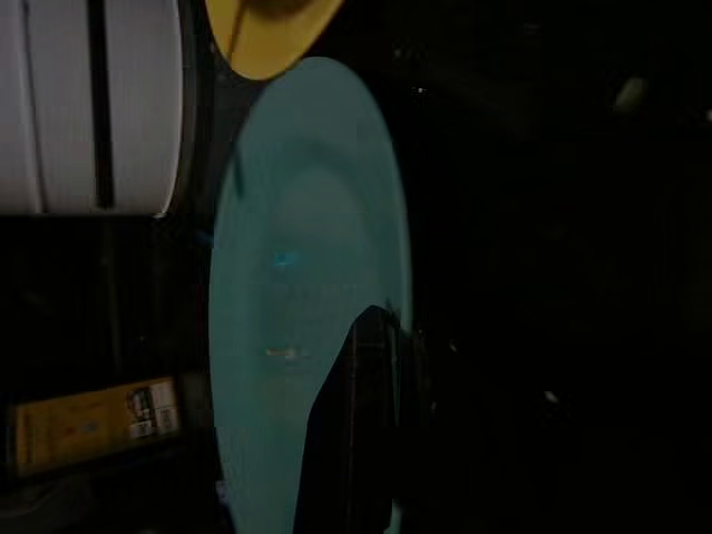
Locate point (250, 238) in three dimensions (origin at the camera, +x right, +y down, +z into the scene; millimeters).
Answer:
(-52, -14, 219)

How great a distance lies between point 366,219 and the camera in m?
0.133

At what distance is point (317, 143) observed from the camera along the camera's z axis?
0.153m

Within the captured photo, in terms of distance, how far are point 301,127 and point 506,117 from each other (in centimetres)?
8.1

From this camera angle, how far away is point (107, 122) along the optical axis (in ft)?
0.970

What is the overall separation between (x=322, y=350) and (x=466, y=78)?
0.345 ft

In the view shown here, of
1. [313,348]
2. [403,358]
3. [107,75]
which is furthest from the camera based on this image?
[107,75]

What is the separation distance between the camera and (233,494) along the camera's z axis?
0.210 meters

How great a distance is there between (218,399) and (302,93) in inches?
6.71

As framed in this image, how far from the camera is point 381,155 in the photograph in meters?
0.106

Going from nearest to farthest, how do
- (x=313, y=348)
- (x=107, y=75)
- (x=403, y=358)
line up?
(x=403, y=358), (x=313, y=348), (x=107, y=75)

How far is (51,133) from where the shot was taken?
284 millimetres

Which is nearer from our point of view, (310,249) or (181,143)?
(310,249)

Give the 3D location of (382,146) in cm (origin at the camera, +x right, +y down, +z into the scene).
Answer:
(0.6, -2.8, 10.4)

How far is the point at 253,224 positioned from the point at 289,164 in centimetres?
4.8

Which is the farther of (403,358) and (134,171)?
(134,171)

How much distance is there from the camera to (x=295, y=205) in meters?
0.183

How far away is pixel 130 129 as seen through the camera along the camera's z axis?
30.4 cm

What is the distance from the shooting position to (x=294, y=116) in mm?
160

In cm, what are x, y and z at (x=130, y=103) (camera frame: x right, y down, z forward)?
(-15.3, -11.1, 29.9)

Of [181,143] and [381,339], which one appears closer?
[381,339]

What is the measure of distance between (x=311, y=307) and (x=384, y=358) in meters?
0.096

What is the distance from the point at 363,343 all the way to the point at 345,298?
0.065 m
